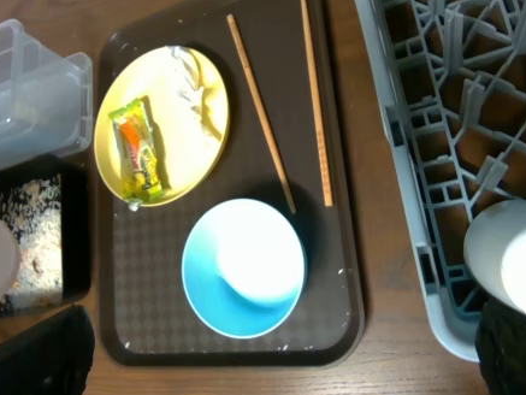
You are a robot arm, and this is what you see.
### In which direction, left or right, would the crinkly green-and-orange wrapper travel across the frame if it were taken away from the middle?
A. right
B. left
B.

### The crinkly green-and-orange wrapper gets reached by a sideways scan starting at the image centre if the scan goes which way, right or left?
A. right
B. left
B.

